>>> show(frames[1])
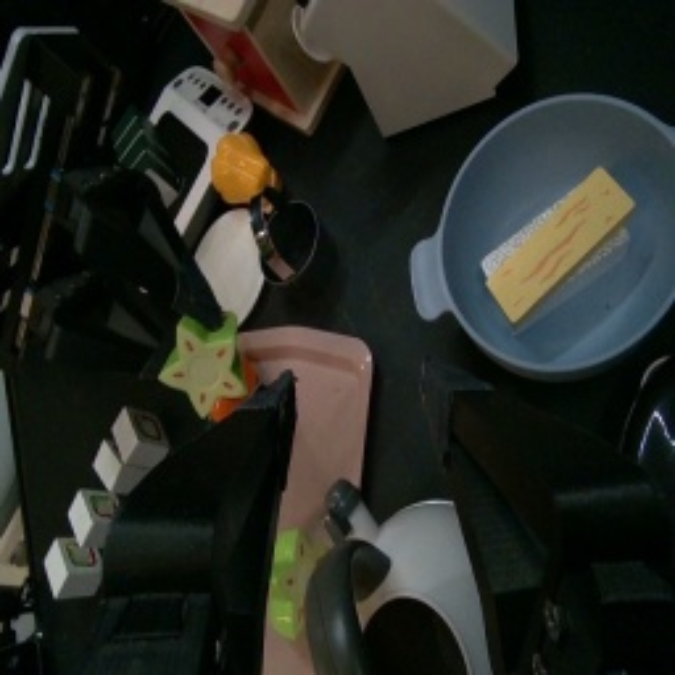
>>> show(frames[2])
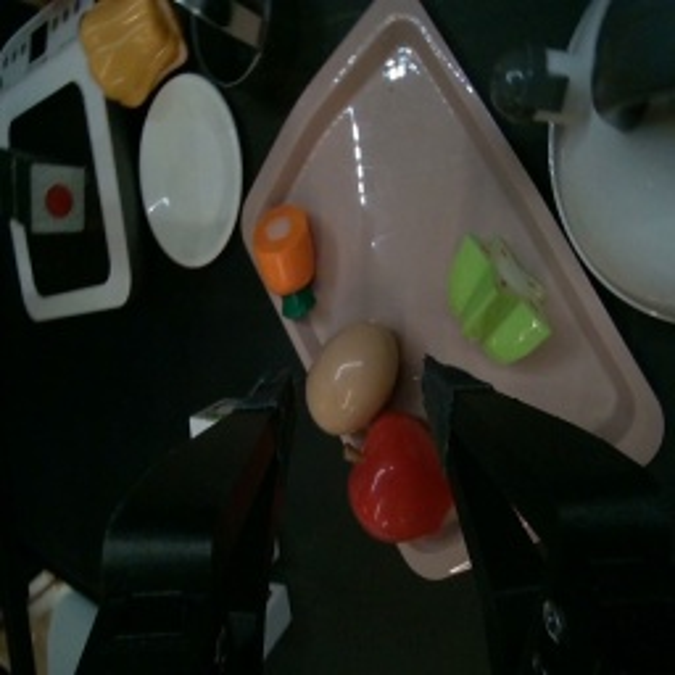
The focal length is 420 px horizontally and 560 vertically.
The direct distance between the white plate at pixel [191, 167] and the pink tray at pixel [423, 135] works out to 18 cm.
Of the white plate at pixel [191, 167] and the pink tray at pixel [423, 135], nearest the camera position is the pink tray.
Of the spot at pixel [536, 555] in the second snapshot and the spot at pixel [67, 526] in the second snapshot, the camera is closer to the spot at pixel [536, 555] in the second snapshot.
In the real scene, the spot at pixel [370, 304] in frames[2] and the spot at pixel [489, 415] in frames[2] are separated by 16 cm, point to point.
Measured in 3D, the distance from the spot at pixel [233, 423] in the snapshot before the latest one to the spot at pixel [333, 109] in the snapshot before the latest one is 34 cm.
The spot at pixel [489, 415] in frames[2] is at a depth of 10 cm.
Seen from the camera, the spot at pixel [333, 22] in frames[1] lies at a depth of 28 cm.
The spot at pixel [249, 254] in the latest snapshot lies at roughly 30 cm from the camera.
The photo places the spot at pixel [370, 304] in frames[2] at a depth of 25 cm.
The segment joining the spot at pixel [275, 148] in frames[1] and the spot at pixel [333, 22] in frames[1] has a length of 15 cm.
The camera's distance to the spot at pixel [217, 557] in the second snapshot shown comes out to 7 cm.
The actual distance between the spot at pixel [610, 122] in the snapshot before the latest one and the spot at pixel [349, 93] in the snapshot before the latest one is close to 23 cm.
